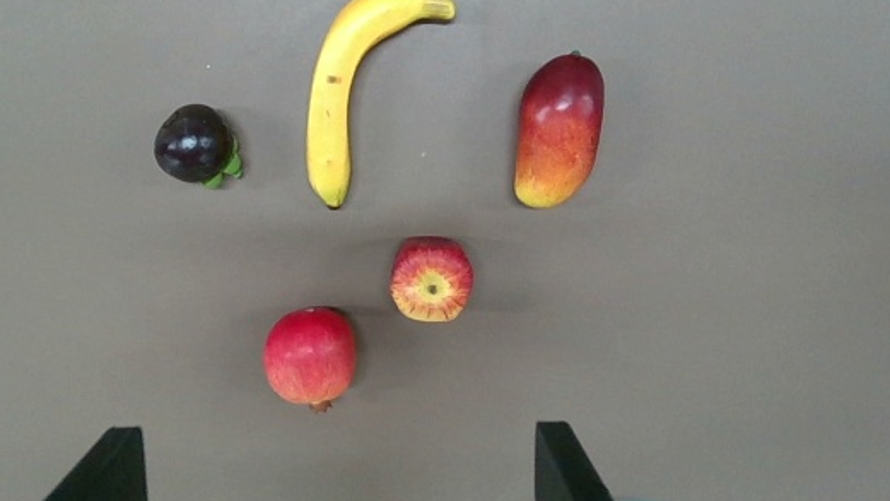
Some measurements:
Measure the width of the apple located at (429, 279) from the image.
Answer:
It measures about 6.4 cm.
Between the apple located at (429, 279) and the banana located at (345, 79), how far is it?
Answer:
It's about 16.8 cm.
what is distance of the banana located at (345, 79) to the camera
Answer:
It's about 51.3 cm away.
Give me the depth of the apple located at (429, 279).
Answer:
The apple located at (429, 279) sits about 51.4 cm away.
